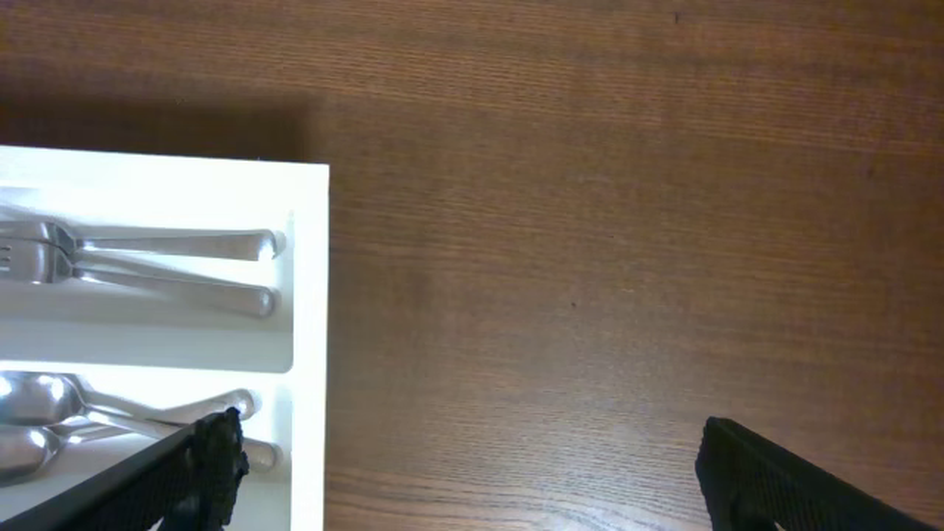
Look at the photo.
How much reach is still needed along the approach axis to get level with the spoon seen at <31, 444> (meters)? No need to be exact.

0.15

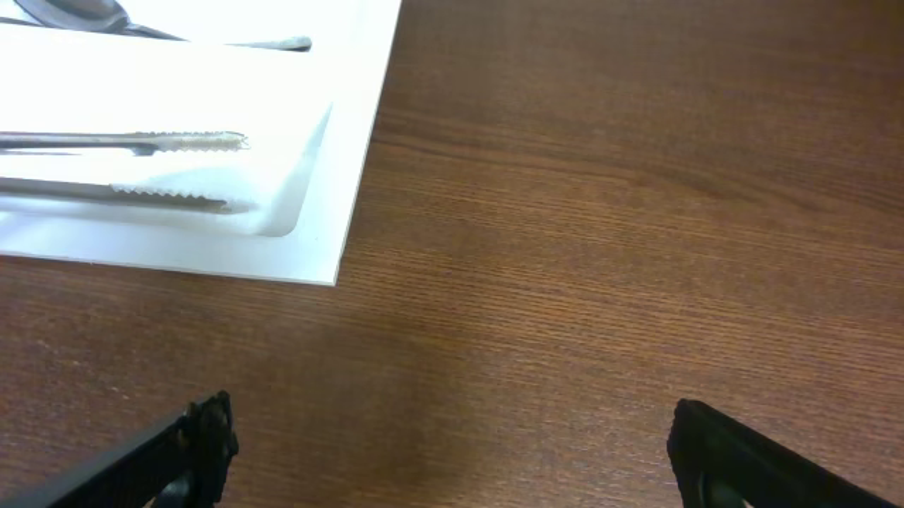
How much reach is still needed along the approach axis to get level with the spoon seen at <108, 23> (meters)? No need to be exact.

0.24

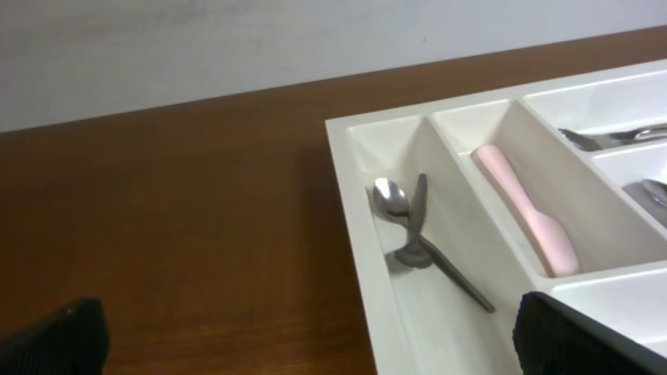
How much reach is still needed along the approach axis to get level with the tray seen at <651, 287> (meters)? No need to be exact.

0.10

